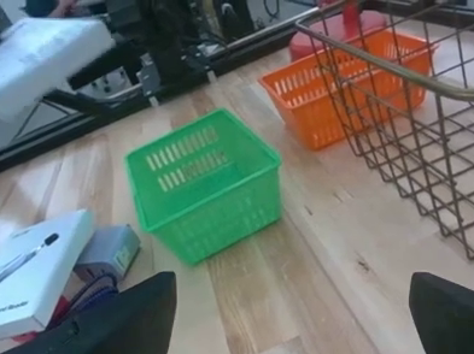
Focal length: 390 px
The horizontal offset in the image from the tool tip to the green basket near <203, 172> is 2.7 inches left.
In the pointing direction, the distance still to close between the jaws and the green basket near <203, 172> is 12.1 inches.
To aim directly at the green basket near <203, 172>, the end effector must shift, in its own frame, down.
